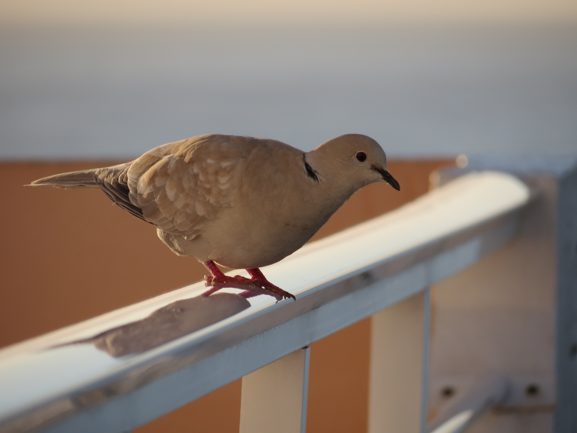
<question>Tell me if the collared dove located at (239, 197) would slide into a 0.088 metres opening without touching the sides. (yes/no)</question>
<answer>No</answer>
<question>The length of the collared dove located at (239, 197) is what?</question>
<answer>0.300 metres</answer>
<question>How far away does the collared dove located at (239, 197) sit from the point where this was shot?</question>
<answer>0.820 metres</answer>
